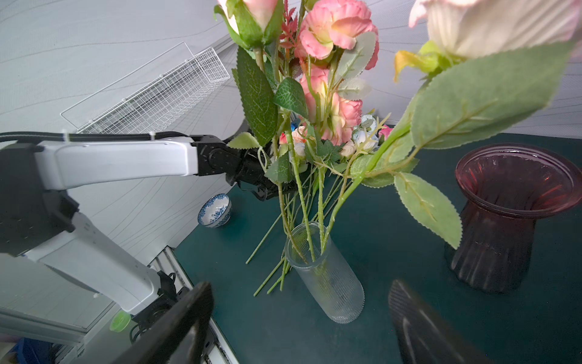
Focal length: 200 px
sensor-to-vase located at (330, 279) distance:
294 millimetres
left/right shift for the vase located at (330, 279):
Right 47 millimetres
